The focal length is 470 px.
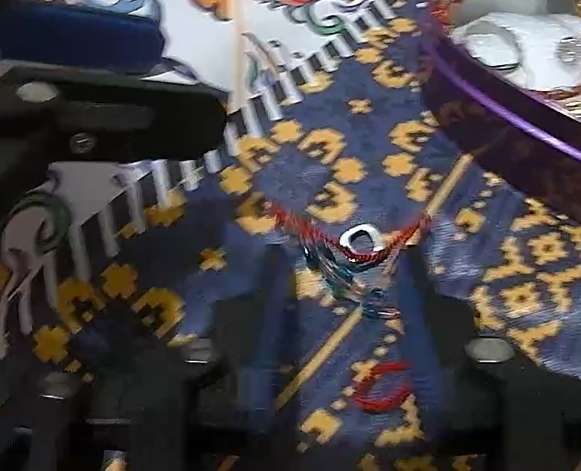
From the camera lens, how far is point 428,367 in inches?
3.21

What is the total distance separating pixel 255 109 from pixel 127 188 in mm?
53

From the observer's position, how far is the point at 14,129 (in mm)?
68

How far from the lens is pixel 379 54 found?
0.543 ft

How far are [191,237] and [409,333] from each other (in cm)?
6.7

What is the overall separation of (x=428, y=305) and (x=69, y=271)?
8.6cm

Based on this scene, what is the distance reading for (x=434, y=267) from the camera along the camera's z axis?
122 millimetres

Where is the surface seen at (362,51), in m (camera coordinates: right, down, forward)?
(0.026, -0.068, 0.166)

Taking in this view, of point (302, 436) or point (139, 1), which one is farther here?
point (139, 1)

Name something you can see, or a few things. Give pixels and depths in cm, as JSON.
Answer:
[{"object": "silver charm", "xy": [358, 240], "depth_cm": 13.0}]

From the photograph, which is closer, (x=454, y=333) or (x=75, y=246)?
(x=454, y=333)

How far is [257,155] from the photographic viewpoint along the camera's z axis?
0.146m

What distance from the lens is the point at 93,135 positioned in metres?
0.084

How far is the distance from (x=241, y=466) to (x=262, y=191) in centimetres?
7.8

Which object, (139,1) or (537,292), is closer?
(537,292)

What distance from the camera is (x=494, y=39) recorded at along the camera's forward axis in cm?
13.7

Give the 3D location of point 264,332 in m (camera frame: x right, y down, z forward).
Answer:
(-0.005, 0.019, 0.089)

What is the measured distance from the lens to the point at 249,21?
0.167m
